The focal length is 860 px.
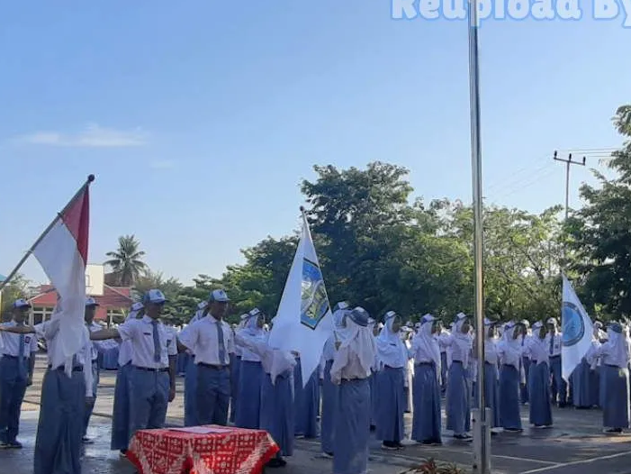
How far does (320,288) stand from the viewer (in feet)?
30.0

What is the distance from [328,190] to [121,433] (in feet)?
87.0

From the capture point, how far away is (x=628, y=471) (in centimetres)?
936

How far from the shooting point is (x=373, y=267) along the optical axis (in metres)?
32.1

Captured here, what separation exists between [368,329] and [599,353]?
8.03 meters

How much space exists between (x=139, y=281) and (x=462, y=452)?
66.2m

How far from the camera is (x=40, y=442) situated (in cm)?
788

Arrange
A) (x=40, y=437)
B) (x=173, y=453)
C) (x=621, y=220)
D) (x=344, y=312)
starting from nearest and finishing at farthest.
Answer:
(x=173, y=453)
(x=40, y=437)
(x=344, y=312)
(x=621, y=220)

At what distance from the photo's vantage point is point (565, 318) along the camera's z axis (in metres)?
12.0

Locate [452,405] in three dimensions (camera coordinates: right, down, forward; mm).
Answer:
(2108, 2599, 13133)

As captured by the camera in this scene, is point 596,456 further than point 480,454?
Yes

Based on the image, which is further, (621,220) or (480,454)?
(621,220)

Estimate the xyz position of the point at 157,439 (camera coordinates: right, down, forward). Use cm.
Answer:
(-103, 132, 559)

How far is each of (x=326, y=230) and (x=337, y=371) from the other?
2753cm

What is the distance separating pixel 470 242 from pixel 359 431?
23533 mm

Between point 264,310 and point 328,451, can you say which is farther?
point 264,310

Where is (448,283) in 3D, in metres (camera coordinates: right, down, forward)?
(4.59, 1.60, 29.51)

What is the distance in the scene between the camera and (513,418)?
1368cm

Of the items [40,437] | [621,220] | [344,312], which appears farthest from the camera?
[621,220]

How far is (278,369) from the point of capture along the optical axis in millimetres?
10584

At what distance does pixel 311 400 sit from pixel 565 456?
395cm

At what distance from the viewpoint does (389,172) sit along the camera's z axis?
3635 cm

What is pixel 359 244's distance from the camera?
3336 cm
